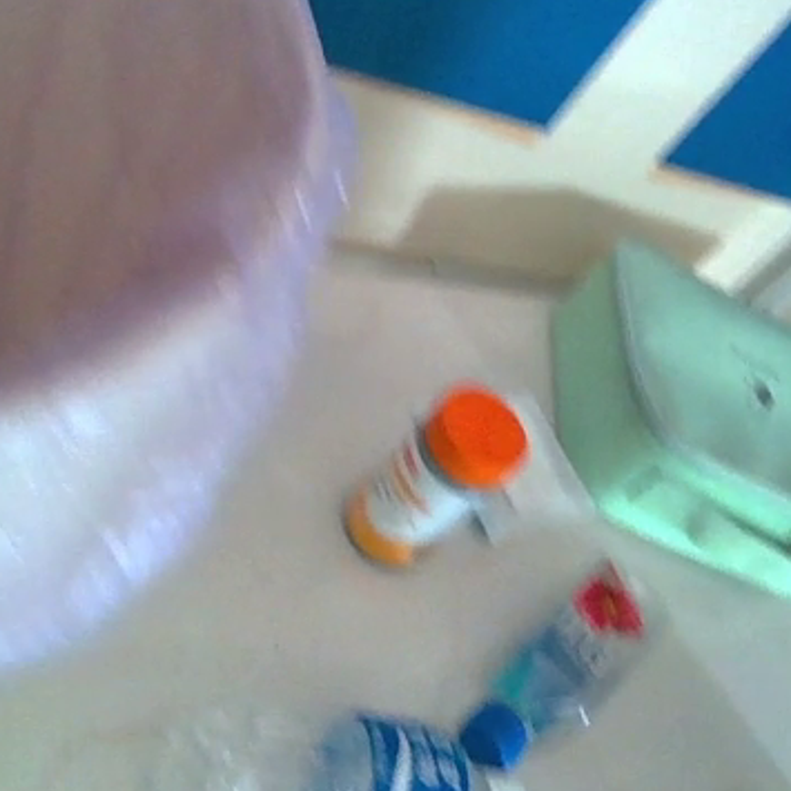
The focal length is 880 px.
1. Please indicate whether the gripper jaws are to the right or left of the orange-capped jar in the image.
left
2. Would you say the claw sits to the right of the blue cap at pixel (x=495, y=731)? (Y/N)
N
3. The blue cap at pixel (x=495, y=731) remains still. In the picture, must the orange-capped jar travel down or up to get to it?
down
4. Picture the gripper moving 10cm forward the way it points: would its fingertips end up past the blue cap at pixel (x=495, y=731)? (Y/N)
N
